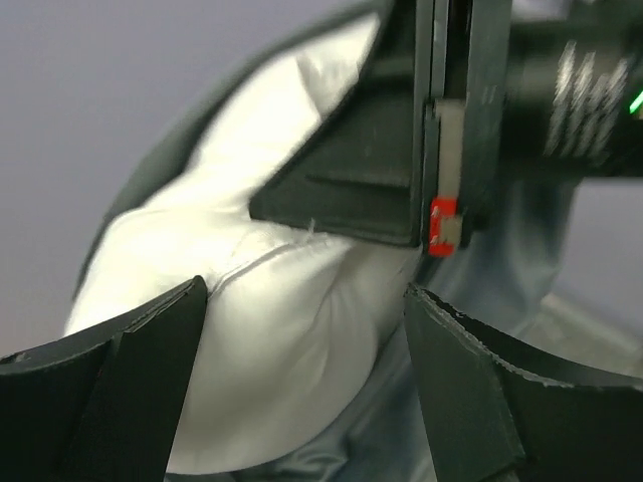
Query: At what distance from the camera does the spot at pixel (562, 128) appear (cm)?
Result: 12.0 cm, roughly.
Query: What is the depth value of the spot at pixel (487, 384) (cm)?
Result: About 7.6 cm.
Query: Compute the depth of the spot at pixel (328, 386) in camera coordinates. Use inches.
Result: Estimated at 8.0 in.
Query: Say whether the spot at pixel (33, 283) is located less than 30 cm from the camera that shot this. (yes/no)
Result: No
